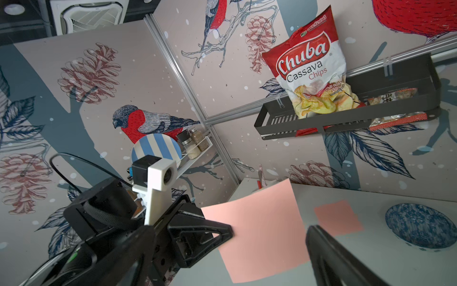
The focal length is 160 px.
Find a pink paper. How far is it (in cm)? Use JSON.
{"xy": [265, 248], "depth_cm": 19.5}
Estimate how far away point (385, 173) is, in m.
0.552
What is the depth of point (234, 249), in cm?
20.6
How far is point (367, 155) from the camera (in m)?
0.559
